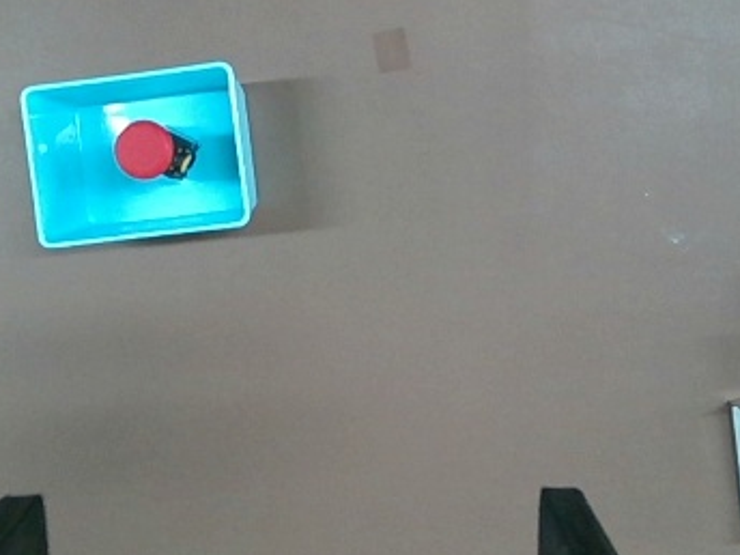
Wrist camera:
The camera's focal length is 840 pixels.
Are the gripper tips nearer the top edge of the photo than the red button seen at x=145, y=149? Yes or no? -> no
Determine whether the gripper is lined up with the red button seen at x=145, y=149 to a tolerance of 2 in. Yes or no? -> no
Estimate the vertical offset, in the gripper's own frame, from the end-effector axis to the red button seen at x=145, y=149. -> up 2.3 in
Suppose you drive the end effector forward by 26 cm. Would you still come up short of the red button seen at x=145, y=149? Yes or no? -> yes
